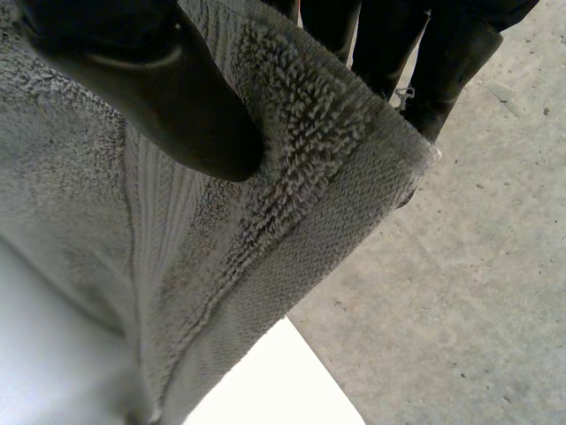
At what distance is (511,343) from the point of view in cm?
59.1

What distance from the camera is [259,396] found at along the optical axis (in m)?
0.534

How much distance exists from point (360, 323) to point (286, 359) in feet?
0.530

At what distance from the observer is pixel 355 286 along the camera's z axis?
0.685 metres

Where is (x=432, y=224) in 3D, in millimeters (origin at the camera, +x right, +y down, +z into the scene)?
(278, 27, 631)

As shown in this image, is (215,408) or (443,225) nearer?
(215,408)

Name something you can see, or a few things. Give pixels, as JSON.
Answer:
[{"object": "towel", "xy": [292, 177]}]

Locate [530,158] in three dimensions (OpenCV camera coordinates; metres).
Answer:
(0.415, -0.084, 0.572)

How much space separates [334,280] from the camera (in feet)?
2.291

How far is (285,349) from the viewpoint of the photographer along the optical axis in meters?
0.655

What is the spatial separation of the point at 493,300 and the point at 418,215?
0.628ft

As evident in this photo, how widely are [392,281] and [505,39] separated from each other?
0.460 m

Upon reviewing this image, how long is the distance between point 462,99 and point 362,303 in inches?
16.32

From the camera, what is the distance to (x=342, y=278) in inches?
27.29

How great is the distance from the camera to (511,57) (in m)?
0.576

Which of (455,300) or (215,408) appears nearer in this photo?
(215,408)

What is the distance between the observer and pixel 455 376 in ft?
2.049
